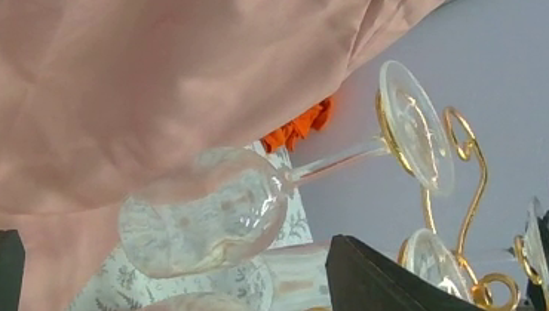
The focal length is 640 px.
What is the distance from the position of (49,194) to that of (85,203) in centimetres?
2.9

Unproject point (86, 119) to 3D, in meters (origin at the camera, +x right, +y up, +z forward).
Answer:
(-0.126, 0.024, 0.414)

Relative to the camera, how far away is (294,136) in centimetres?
105.7

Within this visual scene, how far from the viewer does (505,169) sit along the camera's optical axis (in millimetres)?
940

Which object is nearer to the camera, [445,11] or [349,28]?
[349,28]

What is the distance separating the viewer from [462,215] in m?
0.957

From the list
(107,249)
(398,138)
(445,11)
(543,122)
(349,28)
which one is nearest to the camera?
(398,138)

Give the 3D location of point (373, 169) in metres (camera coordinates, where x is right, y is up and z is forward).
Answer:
(0.150, -0.023, 1.032)

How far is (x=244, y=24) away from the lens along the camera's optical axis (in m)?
0.345

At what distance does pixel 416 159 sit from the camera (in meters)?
0.300

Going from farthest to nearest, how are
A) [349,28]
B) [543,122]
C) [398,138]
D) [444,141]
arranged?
[543,122]
[349,28]
[444,141]
[398,138]

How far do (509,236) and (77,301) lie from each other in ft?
2.061

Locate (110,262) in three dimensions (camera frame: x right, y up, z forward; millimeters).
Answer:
(-152, -99, 571)

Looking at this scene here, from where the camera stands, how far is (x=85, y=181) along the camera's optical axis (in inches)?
17.68

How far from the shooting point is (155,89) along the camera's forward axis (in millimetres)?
382

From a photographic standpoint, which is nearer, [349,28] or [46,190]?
[349,28]

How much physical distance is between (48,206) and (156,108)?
142 millimetres

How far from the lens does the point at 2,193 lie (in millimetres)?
440

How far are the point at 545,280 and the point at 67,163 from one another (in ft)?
1.141

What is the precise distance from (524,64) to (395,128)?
729mm

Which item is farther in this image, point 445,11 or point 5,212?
point 445,11

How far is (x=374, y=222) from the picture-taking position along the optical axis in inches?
40.13

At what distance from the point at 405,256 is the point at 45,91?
10.22 inches
